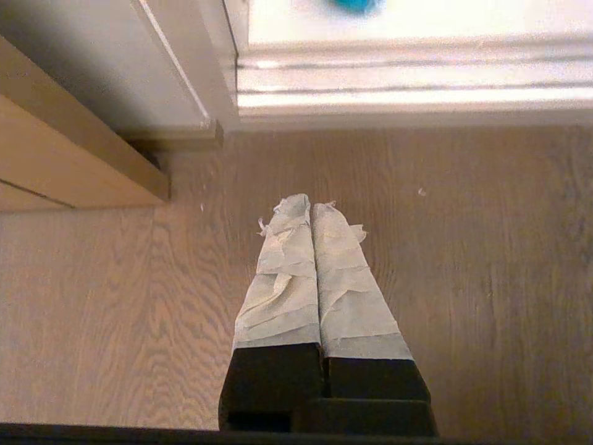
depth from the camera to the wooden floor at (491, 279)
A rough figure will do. ~602 millimetres
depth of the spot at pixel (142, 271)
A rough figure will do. ~607 millimetres
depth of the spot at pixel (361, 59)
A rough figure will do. ~594 millimetres
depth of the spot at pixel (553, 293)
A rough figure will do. ~599 millimetres
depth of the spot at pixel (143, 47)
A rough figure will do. ~401 millimetres
